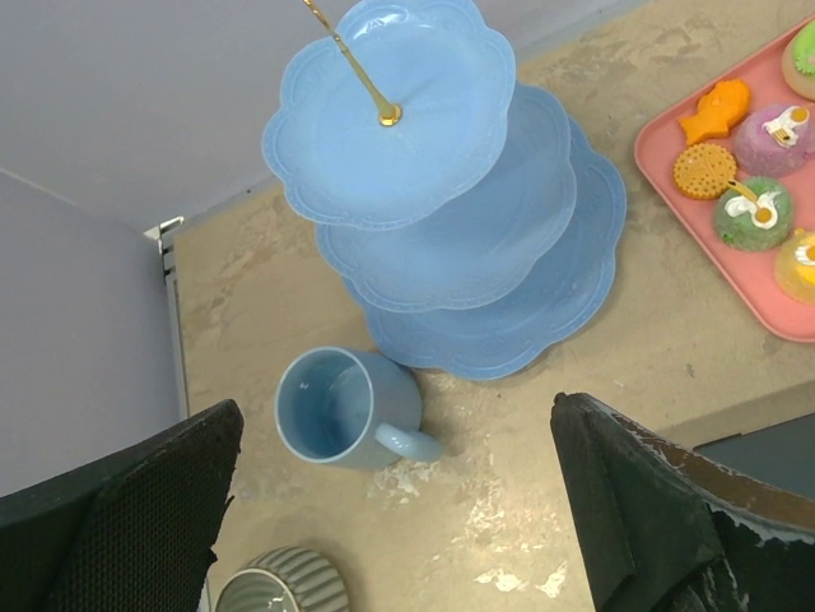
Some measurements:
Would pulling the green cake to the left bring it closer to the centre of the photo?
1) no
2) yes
2)
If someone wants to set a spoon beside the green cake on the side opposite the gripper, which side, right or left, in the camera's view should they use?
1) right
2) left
1)
